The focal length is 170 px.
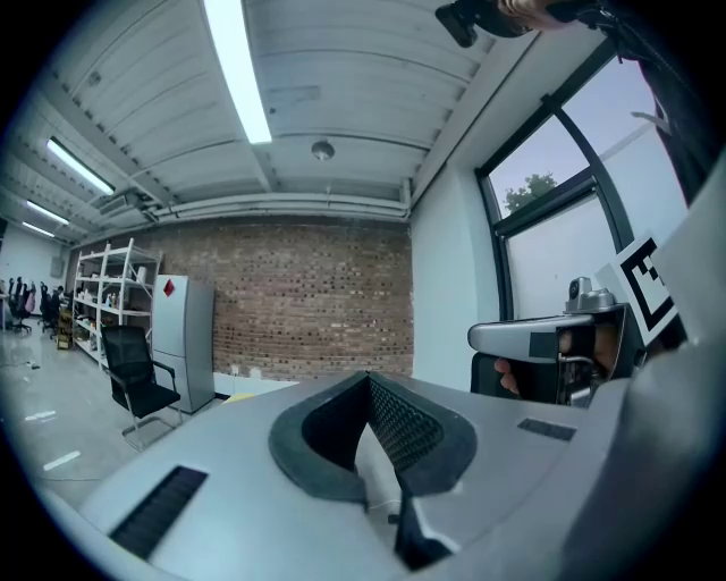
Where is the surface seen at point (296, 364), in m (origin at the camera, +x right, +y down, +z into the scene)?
(-0.796, 0.897, 1.826)

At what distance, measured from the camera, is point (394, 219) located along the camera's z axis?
219.5 cm

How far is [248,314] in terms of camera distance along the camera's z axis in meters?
1.812

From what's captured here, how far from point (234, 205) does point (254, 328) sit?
1.518 meters

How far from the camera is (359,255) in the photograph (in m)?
2.127

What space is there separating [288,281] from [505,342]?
6.911 feet

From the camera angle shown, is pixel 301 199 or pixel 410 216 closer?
pixel 301 199

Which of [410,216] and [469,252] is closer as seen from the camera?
[469,252]

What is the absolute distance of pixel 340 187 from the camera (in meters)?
2.035

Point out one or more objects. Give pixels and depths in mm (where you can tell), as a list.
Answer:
- grey cabinet (183, 339)
- brick wall (305, 296): 1956 mm

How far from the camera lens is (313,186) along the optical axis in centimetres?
196.9

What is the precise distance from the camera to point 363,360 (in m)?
1.956

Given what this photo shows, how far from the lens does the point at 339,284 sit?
2.041 metres

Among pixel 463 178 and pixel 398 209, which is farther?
pixel 398 209

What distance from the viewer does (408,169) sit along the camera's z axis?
1708 mm

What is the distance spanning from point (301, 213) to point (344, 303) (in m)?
1.297

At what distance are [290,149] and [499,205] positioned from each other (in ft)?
6.706

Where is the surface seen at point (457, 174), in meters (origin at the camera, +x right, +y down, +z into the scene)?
(0.816, -1.004, 1.233)
